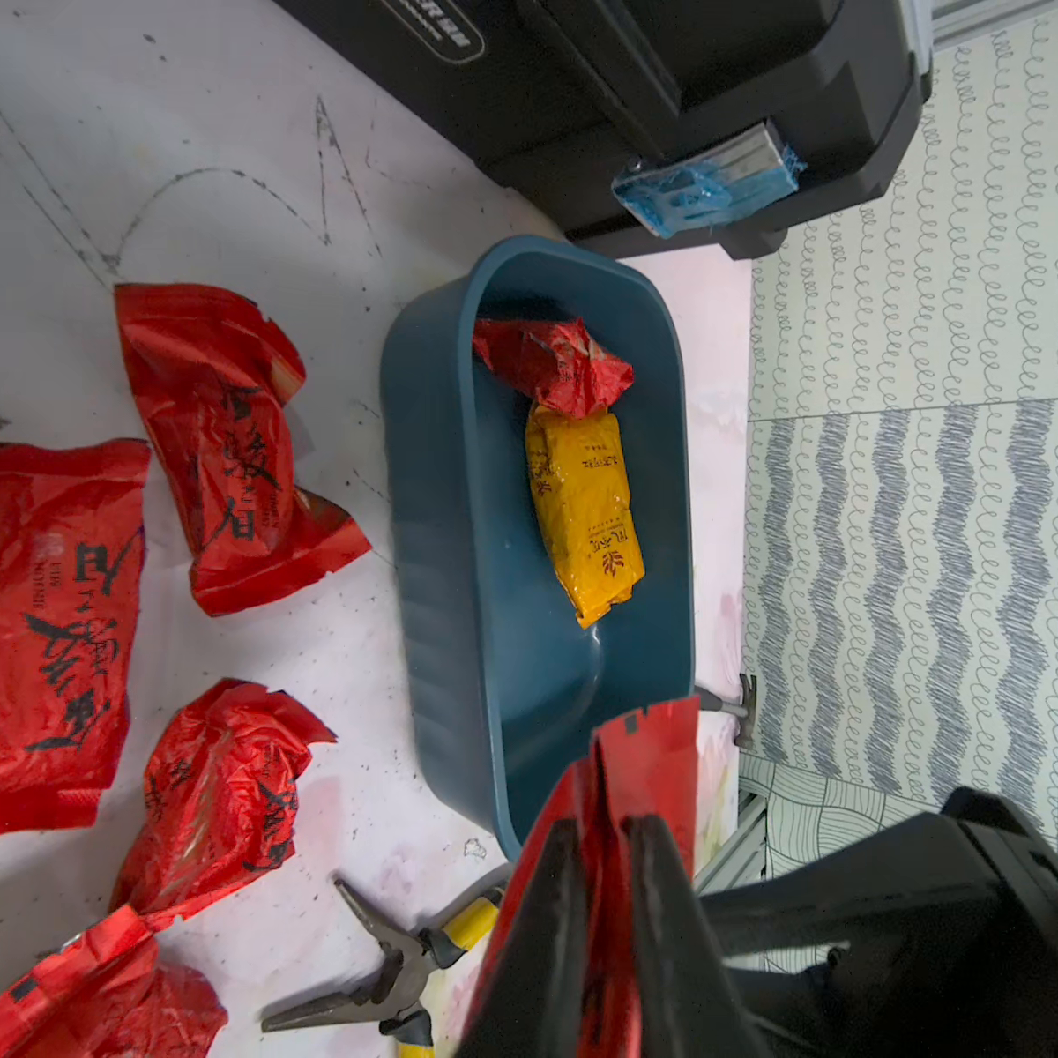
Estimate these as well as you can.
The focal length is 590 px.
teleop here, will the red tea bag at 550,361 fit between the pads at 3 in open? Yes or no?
Yes

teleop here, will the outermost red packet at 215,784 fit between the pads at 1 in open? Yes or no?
No

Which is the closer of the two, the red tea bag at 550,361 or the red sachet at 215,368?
The red sachet

